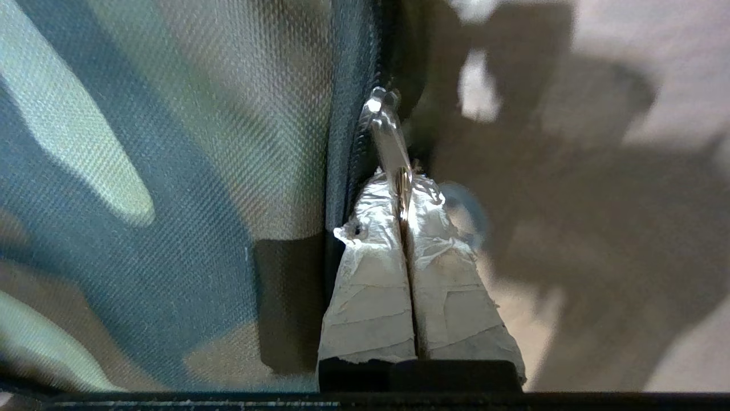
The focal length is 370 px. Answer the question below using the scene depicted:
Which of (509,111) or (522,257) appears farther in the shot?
(522,257)

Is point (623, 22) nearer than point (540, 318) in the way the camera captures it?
Yes

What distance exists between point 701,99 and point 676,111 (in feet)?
0.04

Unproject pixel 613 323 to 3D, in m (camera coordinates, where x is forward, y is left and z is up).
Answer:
(0.297, -0.201, -0.094)

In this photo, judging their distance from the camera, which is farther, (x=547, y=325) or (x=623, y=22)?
(x=547, y=325)

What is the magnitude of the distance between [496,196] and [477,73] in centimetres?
8.9

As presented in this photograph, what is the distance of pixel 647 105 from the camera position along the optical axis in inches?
9.19

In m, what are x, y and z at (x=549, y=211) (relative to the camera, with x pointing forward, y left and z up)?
(0.270, -0.135, -0.002)

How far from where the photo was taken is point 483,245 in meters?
0.29

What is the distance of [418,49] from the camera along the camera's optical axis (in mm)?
241

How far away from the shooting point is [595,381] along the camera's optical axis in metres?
0.32

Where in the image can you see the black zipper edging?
[348,143]

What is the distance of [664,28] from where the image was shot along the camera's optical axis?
21.6cm

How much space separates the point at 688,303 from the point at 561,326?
0.302 feet

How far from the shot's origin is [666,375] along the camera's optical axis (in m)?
0.31

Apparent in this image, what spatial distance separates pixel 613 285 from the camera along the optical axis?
0.28 m

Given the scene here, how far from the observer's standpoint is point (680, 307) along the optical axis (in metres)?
0.28

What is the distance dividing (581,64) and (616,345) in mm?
230
